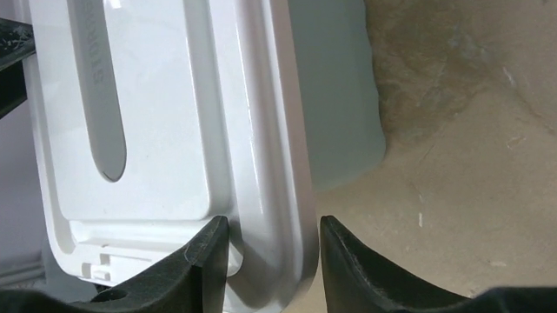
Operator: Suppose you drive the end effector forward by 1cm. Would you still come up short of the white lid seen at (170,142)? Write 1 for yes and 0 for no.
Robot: 1
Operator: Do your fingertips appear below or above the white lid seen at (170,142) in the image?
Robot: The fingertips appear below the white lid seen at (170,142) in the image.
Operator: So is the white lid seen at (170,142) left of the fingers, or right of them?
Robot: From what I can see, left.
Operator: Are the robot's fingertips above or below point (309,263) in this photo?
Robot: The robot's fingertips appear above point (309,263) in the photo.
